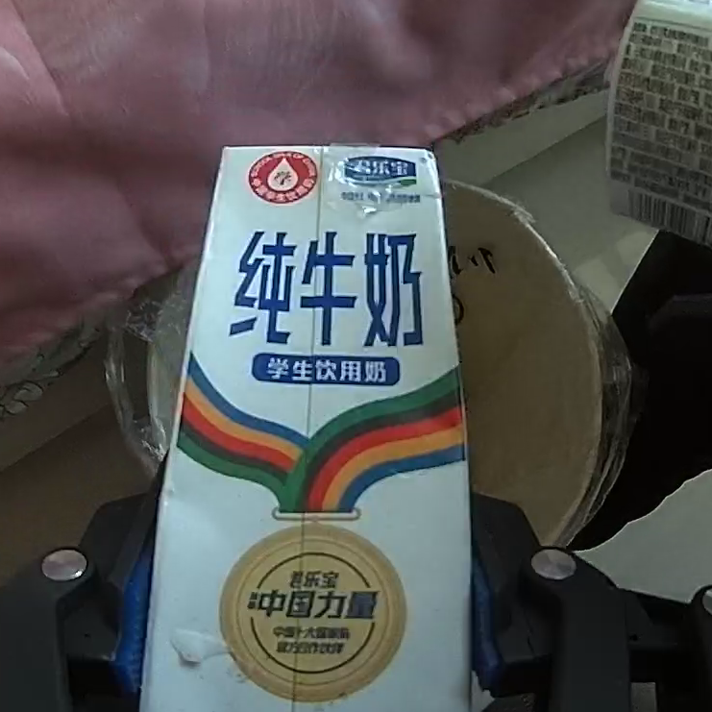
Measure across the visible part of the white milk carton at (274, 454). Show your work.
Real span ≈ 4.5 cm
Edge pixels: (172, 450), (465, 462)
Span in the image = √((465 - 172)² + (462 - 450)²) = 293 px
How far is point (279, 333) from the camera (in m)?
0.100
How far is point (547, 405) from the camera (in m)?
0.334
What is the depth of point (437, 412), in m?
0.091
